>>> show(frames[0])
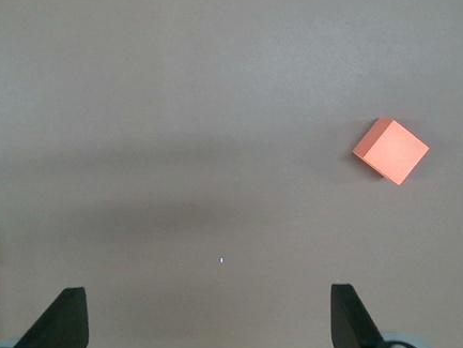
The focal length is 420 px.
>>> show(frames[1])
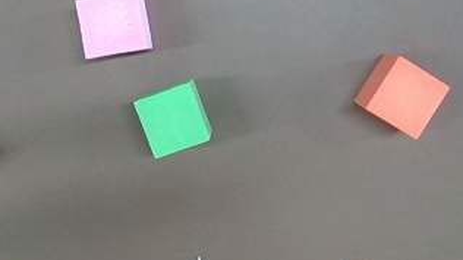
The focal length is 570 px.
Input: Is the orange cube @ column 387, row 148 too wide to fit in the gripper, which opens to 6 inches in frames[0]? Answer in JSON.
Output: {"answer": false}
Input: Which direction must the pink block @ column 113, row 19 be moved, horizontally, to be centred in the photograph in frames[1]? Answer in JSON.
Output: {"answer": "right"}
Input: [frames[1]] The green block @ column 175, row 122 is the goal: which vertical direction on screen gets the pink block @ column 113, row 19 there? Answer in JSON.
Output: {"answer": "down"}
